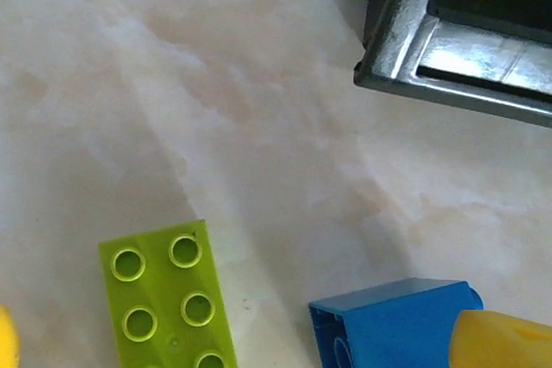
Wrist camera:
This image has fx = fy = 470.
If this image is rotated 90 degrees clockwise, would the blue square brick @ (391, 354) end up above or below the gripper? Below.
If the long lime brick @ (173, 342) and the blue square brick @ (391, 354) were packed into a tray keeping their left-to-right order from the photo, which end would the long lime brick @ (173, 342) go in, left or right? Left.
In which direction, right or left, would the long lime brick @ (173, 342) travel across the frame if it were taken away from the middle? Left.
